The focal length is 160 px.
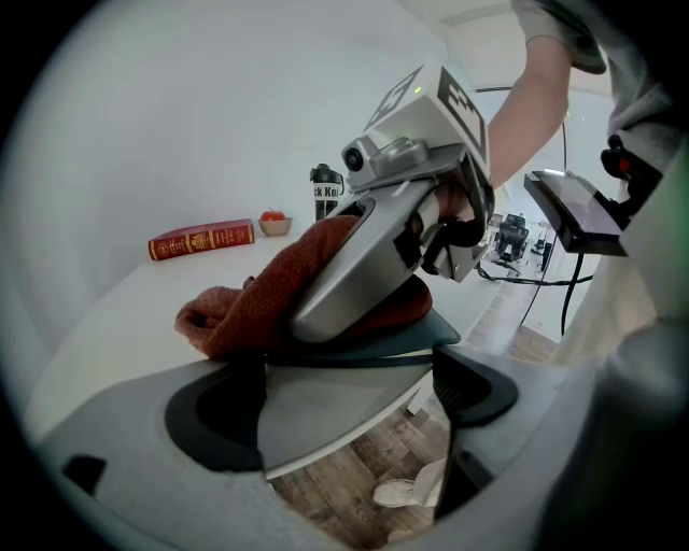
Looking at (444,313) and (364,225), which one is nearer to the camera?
(364,225)

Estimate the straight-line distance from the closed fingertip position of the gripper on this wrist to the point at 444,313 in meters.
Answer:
0.114

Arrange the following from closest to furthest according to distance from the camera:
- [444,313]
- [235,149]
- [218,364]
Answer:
[218,364] → [444,313] → [235,149]

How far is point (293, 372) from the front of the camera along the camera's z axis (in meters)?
0.094

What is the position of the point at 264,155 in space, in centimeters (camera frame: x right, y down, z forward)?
(-27.8, -40.5, 44.9)

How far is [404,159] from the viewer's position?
97 mm

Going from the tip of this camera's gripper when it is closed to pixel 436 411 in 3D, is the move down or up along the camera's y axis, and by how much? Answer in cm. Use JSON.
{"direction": "down", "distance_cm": 62.2}

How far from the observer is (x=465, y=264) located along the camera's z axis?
0.132 meters

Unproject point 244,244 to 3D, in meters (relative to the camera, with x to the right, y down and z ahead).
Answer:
(-0.264, -0.076, 0.384)

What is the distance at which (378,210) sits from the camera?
0.101 meters

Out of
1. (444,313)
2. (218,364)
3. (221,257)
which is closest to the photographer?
(218,364)

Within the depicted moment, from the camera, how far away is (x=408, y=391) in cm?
8.7

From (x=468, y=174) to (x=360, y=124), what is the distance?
0.774m

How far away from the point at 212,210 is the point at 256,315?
0.567 metres

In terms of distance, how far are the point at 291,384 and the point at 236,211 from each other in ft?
1.928

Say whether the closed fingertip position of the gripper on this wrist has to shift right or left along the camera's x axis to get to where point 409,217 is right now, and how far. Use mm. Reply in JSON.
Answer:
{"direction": "right", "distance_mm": 29}

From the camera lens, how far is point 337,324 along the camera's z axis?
0.316 feet

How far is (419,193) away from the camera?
8.7 cm

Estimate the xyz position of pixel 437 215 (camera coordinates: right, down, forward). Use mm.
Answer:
(66, -41, 104)

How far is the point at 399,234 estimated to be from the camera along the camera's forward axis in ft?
0.286

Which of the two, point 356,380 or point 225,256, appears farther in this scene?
point 225,256

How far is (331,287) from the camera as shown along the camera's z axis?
86mm

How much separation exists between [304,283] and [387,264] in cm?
5.0

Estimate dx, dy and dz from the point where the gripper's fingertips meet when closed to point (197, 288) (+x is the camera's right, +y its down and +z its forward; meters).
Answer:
(-0.212, -0.032, 0.068)

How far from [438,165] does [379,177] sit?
4.8cm

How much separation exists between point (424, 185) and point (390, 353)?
107 millimetres

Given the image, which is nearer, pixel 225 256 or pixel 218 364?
pixel 218 364
